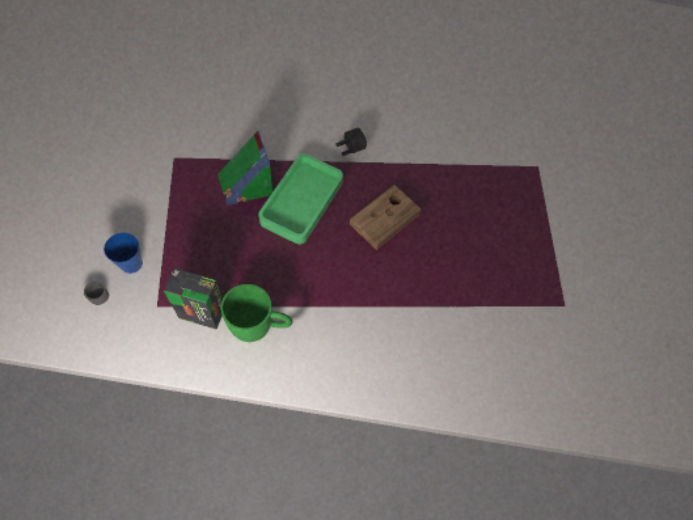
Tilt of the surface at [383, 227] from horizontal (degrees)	1°
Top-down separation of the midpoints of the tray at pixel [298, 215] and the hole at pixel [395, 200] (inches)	6 inches
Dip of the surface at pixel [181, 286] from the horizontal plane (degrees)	0°
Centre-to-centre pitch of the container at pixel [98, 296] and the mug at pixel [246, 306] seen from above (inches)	9 inches
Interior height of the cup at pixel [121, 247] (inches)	2 inches
